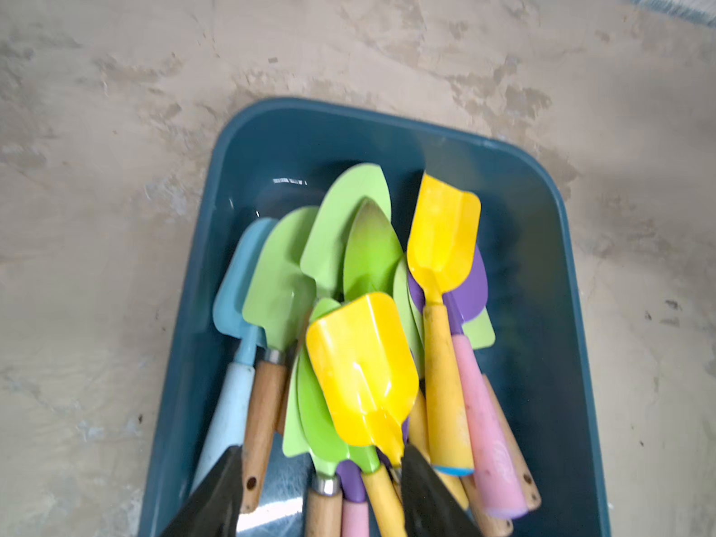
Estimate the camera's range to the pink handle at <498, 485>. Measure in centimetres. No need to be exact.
About 18 centimetres.
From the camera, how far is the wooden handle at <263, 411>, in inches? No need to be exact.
About 8 inches.
